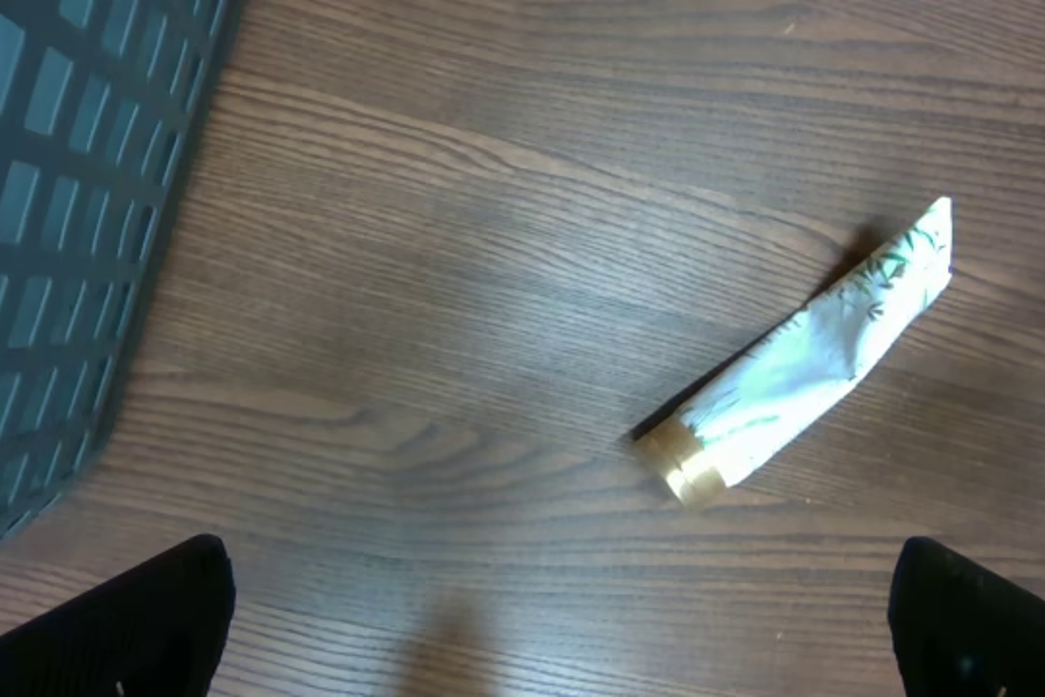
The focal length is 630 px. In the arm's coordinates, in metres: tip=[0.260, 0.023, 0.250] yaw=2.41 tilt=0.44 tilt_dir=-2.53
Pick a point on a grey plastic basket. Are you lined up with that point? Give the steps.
Grey plastic basket: at (74, 80)
Spot straight below the gripper: (500, 399)
Gap right in the picture ≈ -0.142 m
Gap up in the picture ≈ 0.118 m
Picture right, in the arm's axes = (cos(yaw), sin(yaw)) = (cos(2.41), sin(2.41)) = (-0.744, 0.668)
Picture up, in the arm's axes = (-sin(yaw), cos(yaw)) = (-0.668, -0.744)
Move = gap right × picture right + gap up × picture up = -0.142 × (-0.744, 0.668) + 0.118 × (-0.668, -0.744) = (0.027, -0.183) m
Target = tip + move = (0.260, 0.023) + (0.027, -0.183) = (0.287, -0.160) m
Distance to move = √(0.027² + (-0.183)²) = 0.185 m
Lined up (within 0.02 m)? 0.185 ≥ 0.02, so no
